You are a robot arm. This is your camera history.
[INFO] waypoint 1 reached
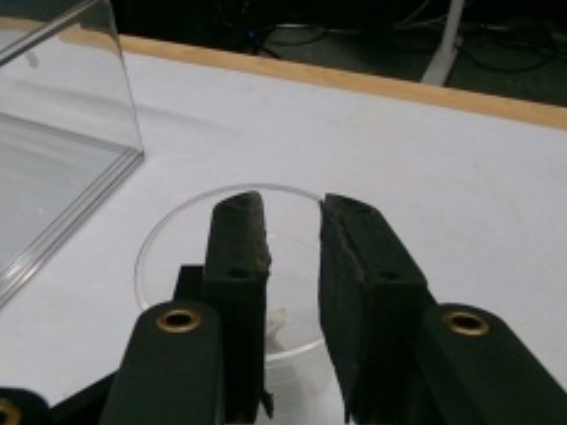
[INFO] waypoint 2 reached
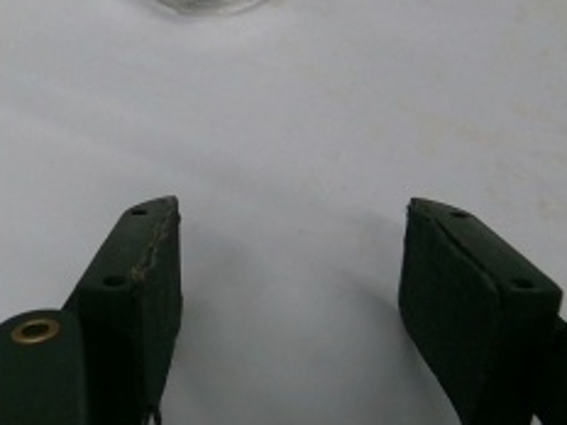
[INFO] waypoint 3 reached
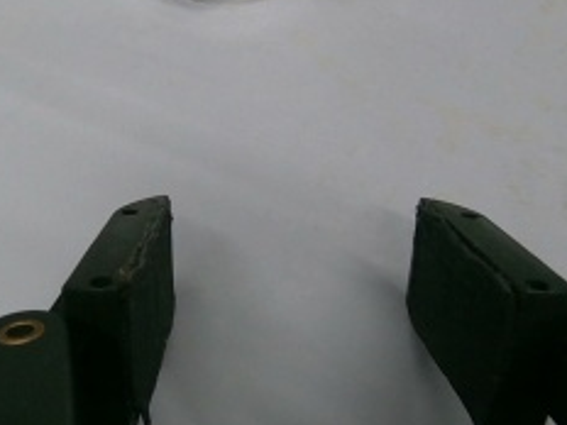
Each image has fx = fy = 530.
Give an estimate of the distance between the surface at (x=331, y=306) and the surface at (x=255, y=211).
Straight line: 27 mm.
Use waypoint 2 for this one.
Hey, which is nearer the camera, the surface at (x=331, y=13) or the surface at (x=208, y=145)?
Closer: the surface at (x=208, y=145)
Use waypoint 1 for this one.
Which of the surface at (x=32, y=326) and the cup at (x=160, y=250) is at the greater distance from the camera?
It would be the surface at (x=32, y=326).
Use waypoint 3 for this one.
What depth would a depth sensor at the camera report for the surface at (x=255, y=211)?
I'd say 120 mm.
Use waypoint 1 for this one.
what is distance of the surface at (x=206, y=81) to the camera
421 mm.
